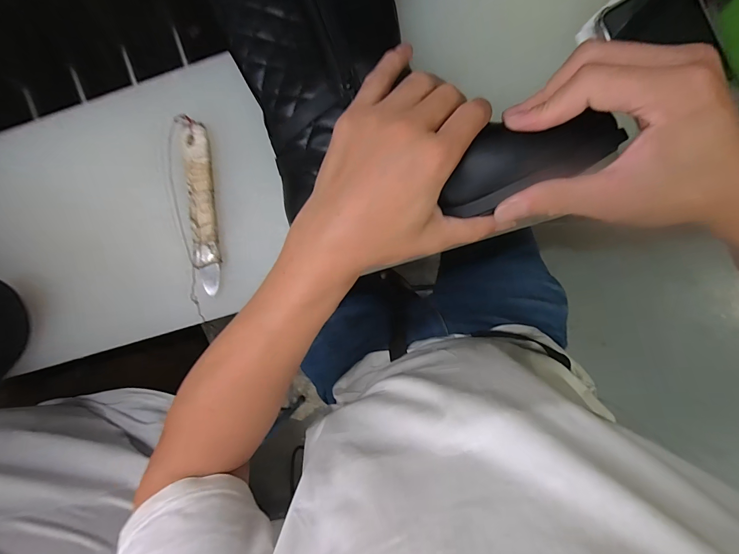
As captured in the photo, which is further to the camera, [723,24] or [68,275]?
[68,275]

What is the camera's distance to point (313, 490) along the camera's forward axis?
275 millimetres

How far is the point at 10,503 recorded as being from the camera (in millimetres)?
332

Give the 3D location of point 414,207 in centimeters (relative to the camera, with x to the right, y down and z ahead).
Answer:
(2.8, -4.4, 22.1)

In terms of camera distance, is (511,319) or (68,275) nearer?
(68,275)

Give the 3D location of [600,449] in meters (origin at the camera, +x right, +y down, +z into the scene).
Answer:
(0.144, 0.107, 0.217)

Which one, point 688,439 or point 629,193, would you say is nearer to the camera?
point 629,193

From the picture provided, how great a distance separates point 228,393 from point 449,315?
0.349 metres

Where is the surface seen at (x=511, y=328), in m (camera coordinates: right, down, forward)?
(0.195, 0.071, 0.479)

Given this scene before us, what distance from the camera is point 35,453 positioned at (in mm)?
357

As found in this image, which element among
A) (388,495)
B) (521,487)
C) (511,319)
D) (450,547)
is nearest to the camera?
(450,547)

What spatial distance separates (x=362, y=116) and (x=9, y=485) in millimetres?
466

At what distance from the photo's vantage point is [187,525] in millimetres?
239

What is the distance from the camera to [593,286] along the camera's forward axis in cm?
115.7

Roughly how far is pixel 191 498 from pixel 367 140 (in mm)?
281

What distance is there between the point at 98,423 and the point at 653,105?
62.8 centimetres

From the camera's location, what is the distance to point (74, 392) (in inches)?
19.58

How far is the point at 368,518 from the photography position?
8.96 inches

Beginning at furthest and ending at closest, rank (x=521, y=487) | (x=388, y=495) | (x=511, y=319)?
(x=511, y=319)
(x=388, y=495)
(x=521, y=487)

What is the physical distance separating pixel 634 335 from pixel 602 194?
45.80 inches

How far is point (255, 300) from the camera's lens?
0.873 ft

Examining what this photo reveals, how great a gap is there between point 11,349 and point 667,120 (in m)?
0.648

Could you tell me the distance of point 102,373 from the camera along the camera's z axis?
52.1 centimetres
